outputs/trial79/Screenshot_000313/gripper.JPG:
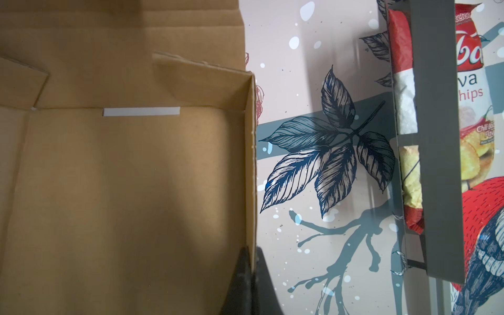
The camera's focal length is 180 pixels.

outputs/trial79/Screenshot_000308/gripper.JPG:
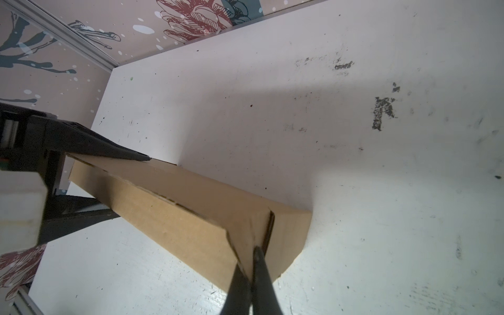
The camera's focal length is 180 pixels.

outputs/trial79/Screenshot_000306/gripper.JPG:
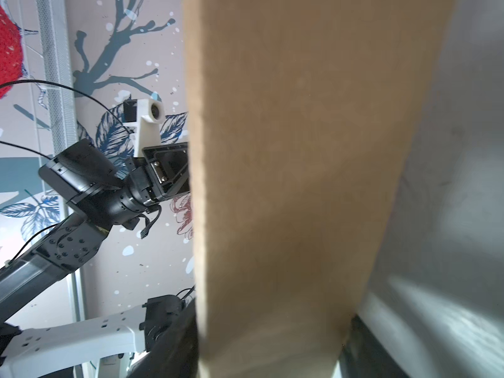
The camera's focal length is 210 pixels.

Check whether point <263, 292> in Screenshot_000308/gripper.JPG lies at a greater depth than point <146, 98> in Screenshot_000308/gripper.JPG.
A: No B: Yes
A
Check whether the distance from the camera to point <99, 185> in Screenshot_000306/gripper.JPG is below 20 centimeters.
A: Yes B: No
B
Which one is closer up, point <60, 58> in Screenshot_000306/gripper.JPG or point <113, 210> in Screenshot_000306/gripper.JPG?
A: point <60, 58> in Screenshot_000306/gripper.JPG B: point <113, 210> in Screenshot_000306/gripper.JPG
B
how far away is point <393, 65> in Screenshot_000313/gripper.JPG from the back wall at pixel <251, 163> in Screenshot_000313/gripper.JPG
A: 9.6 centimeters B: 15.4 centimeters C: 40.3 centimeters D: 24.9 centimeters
D
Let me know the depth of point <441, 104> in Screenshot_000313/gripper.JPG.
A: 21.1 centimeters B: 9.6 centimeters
A
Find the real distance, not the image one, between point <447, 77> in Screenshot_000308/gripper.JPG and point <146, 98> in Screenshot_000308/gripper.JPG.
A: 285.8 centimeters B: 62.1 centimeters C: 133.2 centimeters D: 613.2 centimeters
B
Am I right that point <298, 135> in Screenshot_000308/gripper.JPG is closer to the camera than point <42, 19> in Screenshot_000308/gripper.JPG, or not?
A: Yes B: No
A
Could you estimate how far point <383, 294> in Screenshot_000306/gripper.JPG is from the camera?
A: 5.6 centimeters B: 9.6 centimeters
B
